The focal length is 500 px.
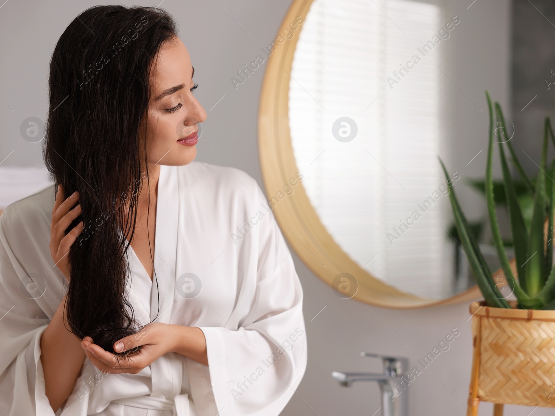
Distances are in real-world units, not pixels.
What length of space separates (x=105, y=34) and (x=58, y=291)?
0.36 m

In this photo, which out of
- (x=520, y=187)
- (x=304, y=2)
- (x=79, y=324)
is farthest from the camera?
(x=304, y=2)

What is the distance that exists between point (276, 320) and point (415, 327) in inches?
14.8

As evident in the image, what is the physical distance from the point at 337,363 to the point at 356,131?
1.70 ft

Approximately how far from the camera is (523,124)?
2.74 feet

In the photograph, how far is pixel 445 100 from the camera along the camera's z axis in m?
0.97

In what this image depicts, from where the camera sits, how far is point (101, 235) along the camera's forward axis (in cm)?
63

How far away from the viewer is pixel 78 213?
0.62 metres

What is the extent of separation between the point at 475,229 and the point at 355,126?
0.36 meters

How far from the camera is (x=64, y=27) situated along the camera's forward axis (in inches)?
49.5

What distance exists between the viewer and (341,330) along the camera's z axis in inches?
42.4

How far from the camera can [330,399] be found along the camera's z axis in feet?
3.57

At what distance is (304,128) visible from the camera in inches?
46.3

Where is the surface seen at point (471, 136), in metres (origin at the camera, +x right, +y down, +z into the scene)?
(0.36, -0.13, 0.93)

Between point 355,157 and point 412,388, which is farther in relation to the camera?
point 355,157

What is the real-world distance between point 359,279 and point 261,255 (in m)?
0.37

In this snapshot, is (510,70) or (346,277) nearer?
(510,70)

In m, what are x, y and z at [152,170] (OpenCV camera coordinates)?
(-0.19, -0.06, 0.73)

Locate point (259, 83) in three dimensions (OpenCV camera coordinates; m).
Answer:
(-0.04, -0.29, 1.17)

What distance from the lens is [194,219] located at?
2.41ft

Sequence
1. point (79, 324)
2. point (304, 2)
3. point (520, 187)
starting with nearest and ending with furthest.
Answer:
point (79, 324)
point (520, 187)
point (304, 2)

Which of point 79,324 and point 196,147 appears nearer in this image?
point 79,324

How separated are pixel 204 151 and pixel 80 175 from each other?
593 millimetres
